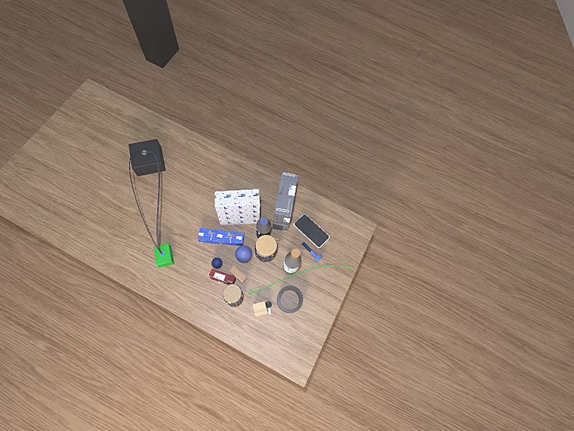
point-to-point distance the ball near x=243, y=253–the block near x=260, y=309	0.21 m
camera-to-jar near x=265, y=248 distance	1.30 m
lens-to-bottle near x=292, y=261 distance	1.22 m
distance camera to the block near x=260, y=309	1.28 m
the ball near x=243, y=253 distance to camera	1.32 m
